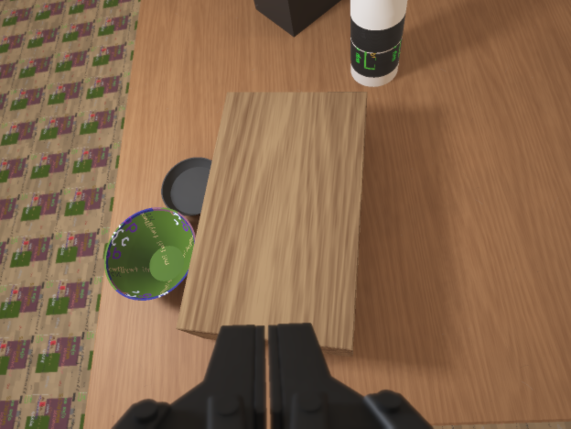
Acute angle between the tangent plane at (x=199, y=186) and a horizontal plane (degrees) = 0
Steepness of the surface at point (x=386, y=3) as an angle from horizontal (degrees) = 63
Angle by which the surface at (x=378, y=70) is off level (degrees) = 90
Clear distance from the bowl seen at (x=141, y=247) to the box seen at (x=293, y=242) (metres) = 0.009
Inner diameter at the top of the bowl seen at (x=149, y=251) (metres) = 0.086
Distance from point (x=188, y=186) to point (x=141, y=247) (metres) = 0.081
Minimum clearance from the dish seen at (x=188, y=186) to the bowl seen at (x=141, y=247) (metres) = 0.018
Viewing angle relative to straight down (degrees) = 24
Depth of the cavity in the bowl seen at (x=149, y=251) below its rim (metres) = 0.038
